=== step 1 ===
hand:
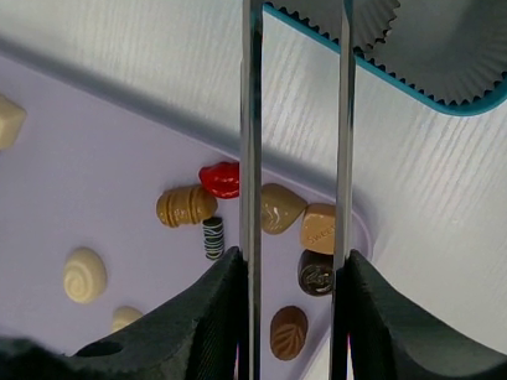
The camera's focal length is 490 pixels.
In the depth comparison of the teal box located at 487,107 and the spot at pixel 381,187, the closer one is the teal box located at 487,107.
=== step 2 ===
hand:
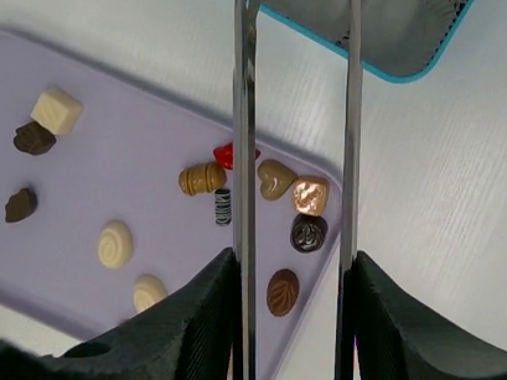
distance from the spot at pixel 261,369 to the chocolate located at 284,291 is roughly 8 cm
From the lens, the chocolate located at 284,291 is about 36 cm away.
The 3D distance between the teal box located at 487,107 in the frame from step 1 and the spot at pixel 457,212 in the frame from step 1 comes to 9 cm.
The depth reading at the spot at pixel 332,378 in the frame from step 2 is 39 cm.
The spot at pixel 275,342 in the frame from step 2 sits 39 cm from the camera.
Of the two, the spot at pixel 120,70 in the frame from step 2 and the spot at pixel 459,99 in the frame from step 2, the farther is the spot at pixel 120,70 in the frame from step 2.
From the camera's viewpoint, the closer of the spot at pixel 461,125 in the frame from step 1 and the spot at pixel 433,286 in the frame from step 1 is the spot at pixel 461,125 in the frame from step 1.
